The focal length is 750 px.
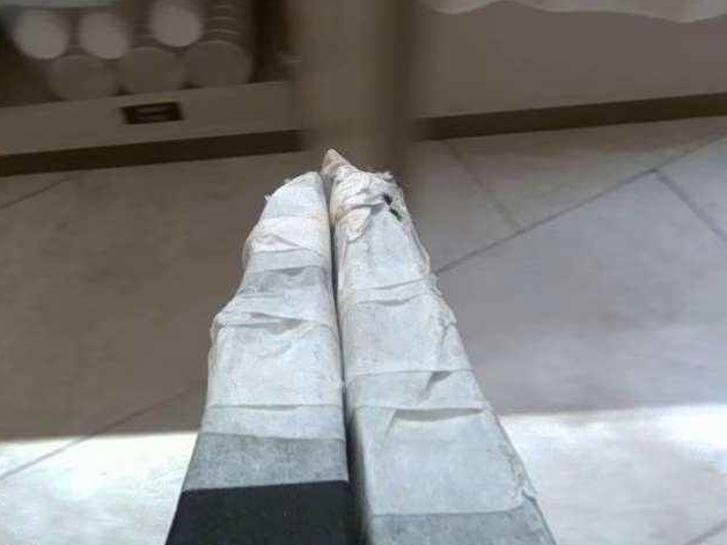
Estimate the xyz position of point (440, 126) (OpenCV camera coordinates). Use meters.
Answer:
(0.091, -0.181, 0.933)

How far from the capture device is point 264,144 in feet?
3.050

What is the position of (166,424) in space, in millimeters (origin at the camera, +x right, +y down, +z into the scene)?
(-206, 156, 761)

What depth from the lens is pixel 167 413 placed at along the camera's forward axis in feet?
2.510

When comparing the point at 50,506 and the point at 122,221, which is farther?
the point at 122,221

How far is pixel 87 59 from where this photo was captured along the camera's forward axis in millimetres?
817

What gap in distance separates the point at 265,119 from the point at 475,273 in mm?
302

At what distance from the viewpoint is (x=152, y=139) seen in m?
0.878

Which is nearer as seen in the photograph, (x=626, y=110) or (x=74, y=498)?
(x=74, y=498)

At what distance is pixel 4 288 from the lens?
84.1 centimetres

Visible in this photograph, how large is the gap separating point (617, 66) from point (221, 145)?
1.549ft

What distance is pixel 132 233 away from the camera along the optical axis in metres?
0.882

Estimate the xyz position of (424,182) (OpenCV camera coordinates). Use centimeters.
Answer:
(6.9, -11.0, 91.5)

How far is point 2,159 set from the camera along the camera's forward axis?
2.986 feet

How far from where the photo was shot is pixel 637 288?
2.796 ft

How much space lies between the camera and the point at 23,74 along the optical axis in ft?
2.912

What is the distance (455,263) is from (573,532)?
0.298 m

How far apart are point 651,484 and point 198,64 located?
0.642m

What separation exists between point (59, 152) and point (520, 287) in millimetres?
586

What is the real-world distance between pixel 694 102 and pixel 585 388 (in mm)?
393
